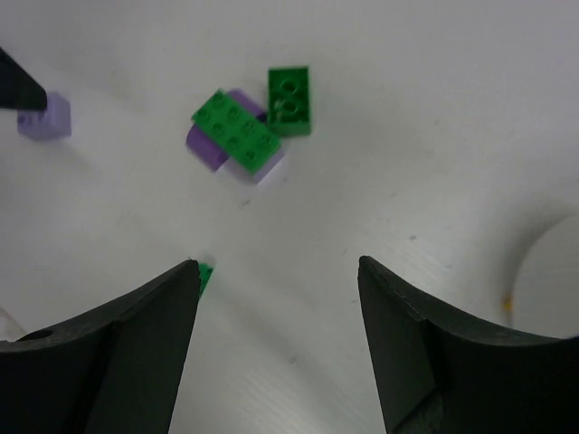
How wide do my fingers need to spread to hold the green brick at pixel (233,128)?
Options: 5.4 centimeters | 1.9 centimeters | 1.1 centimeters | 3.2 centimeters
3.2 centimeters
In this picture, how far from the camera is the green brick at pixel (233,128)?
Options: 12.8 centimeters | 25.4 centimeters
25.4 centimeters
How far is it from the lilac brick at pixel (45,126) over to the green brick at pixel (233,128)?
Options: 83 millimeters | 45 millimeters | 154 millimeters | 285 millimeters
154 millimeters
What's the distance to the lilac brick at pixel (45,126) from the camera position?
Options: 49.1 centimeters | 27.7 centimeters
27.7 centimeters
